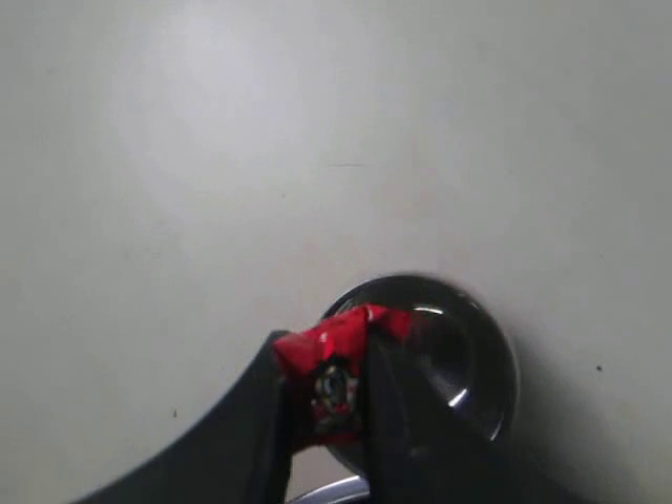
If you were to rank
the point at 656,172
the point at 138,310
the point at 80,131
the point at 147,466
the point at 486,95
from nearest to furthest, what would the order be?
the point at 147,466, the point at 656,172, the point at 486,95, the point at 138,310, the point at 80,131

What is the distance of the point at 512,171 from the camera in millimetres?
242

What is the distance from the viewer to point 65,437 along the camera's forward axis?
0.899 ft

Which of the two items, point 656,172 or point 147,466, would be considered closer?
point 147,466

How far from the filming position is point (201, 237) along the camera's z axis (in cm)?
27.5

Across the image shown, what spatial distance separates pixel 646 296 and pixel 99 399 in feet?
0.875

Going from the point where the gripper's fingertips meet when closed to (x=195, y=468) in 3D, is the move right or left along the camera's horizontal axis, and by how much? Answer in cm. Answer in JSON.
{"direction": "left", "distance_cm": 1.7}

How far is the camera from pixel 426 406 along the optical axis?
3.29 inches

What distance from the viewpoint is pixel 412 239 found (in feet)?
0.814

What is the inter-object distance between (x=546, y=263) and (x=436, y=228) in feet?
0.166

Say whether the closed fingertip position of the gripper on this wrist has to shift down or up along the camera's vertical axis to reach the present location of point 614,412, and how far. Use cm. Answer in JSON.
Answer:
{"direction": "down", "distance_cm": 4.3}

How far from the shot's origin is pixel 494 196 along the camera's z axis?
24.2 centimetres

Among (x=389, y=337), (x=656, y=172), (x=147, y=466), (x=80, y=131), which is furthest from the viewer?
(x=80, y=131)

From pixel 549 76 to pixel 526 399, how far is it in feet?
0.487

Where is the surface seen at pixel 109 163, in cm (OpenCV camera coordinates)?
(-12.8, -3.8, 29.7)

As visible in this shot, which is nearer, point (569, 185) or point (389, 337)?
point (389, 337)

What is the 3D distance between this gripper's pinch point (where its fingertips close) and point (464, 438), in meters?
0.049

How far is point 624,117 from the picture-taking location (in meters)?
0.235

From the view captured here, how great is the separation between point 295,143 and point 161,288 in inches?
4.12

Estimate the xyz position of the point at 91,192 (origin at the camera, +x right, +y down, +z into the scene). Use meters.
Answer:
(-0.138, -0.021, 0.297)

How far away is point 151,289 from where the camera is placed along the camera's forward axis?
27.7 cm

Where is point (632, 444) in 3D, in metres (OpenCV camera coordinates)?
(0.122, 0.087, 0.213)

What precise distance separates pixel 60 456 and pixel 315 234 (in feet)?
0.582

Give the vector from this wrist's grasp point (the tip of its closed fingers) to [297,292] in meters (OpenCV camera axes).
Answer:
(-0.018, -0.001, 0.137)

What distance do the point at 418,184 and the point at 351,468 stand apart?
13.6 centimetres

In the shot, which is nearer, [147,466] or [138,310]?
[147,466]

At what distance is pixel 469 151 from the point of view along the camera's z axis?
0.249m
